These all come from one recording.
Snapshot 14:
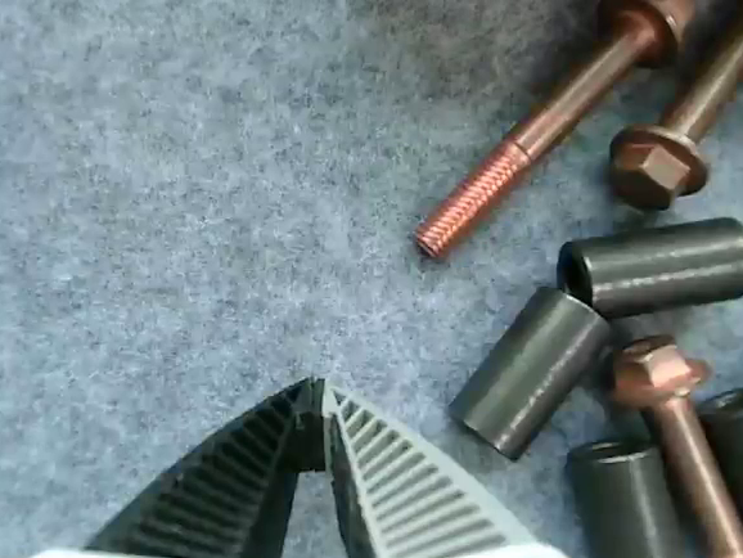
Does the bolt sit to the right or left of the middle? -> Right.
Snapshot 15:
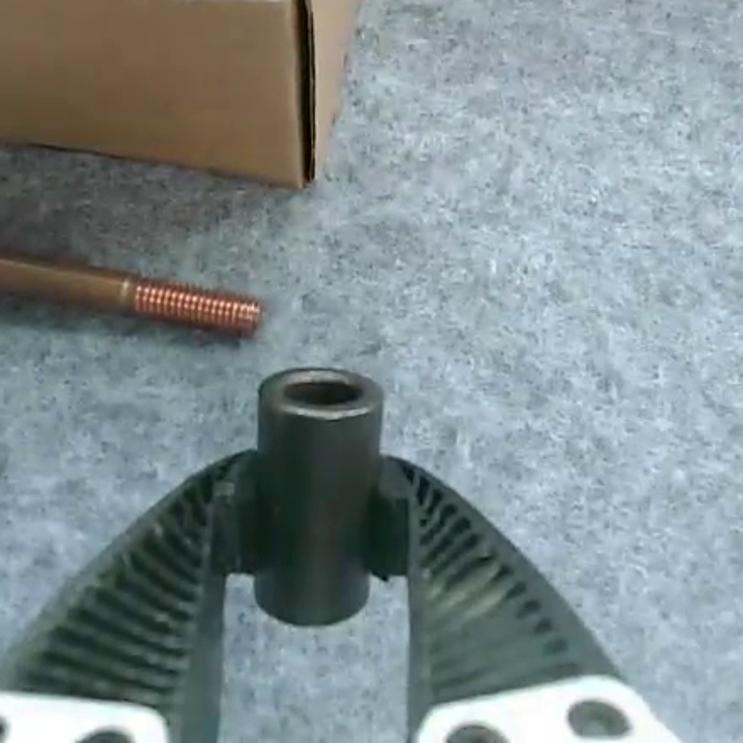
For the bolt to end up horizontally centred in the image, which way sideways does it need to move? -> Right.
